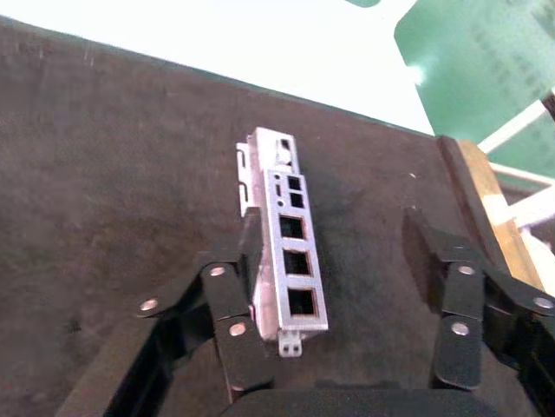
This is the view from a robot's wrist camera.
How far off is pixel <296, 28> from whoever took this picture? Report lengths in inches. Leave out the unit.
21.8
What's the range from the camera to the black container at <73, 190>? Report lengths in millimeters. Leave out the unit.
188
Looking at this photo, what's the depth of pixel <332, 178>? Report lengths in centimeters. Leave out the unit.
27.6
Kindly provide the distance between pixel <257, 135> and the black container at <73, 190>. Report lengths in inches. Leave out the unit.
4.1
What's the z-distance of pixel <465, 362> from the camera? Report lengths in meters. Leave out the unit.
0.081
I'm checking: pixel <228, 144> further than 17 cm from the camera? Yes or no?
Yes.
